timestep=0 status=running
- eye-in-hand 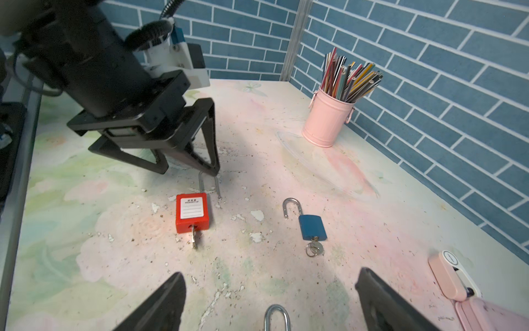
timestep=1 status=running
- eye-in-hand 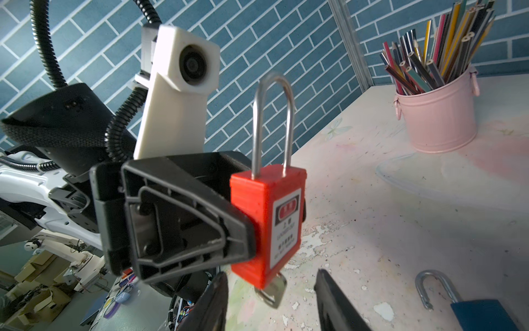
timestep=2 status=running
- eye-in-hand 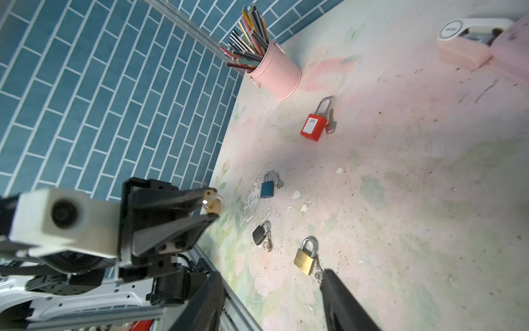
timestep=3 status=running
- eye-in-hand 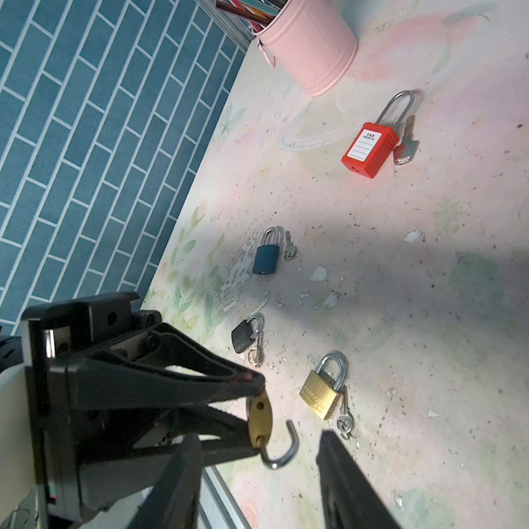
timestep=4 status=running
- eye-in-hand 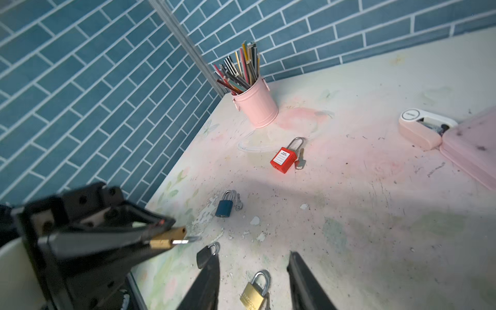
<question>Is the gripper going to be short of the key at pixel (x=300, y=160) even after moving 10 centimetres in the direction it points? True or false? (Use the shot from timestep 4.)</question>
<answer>true</answer>
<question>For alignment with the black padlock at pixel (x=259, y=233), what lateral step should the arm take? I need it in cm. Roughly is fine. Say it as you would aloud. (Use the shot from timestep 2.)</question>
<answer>left two centimetres</answer>
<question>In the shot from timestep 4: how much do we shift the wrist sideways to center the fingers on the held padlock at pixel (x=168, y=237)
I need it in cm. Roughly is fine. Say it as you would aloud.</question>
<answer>left seven centimetres</answer>
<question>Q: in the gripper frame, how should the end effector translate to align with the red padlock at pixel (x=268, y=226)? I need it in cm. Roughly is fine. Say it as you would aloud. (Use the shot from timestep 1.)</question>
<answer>right zero centimetres and up three centimetres</answer>
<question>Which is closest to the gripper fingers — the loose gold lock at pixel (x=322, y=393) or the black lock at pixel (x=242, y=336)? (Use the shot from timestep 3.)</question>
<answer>the loose gold lock</answer>
